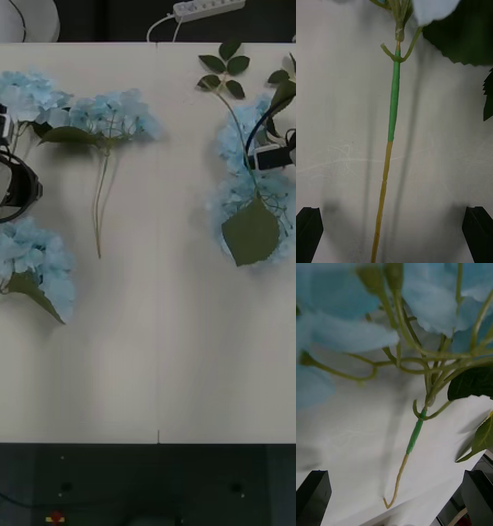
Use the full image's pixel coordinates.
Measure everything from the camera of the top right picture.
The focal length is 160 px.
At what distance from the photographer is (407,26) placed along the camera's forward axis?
0.382 feet

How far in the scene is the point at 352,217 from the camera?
4.37 inches

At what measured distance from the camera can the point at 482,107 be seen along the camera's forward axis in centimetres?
10.9

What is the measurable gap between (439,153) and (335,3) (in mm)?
136

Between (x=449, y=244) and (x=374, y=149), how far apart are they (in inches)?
3.17

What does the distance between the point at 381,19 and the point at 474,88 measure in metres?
0.084

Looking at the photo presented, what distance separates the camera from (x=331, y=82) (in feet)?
0.386

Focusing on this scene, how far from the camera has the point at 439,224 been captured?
10.7cm

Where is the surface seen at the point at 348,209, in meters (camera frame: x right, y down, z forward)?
(-0.032, 0.054, 0.111)

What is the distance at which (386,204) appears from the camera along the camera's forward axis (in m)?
0.110

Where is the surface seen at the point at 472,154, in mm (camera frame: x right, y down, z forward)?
(53, 16, 108)

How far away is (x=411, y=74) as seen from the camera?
0.374 ft

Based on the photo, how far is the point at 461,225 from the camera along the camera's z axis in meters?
0.106

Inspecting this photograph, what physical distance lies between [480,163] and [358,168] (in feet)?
0.272

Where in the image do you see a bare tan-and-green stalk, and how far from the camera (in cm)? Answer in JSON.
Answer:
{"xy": [391, 135], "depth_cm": 11.0}
